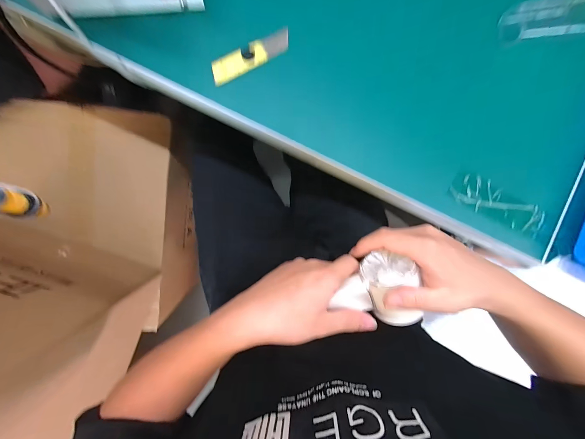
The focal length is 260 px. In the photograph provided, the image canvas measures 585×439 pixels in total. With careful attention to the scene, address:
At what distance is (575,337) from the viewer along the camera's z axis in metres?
0.249

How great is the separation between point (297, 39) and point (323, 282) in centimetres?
39.8

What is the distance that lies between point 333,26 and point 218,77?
252mm

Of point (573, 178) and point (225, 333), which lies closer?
point (225, 333)

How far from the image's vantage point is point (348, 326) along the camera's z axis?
0.252 metres

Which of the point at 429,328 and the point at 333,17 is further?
the point at 429,328

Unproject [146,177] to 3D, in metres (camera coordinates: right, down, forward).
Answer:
(-0.326, -0.095, 0.578)

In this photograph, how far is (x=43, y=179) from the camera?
556 mm

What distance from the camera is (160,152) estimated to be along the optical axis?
0.578m

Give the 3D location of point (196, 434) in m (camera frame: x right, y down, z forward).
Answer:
(-0.093, 0.208, 0.251)

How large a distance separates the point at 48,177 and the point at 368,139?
0.670m

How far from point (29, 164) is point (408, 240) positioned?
0.757 meters

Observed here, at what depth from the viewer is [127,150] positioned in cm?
56.9

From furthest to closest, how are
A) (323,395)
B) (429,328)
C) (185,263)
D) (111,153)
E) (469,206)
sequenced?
(185,263), (111,153), (429,328), (469,206), (323,395)

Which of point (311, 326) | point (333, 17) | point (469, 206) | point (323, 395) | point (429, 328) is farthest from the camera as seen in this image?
point (429, 328)

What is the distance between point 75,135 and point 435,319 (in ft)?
2.691

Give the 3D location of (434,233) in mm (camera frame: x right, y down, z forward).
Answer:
(137, 14, 250)

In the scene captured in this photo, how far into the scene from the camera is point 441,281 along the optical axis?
8.90 inches

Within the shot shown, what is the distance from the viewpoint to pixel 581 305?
41.5 centimetres

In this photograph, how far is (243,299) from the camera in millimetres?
252

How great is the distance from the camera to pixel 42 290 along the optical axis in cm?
35.7

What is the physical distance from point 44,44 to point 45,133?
313 millimetres
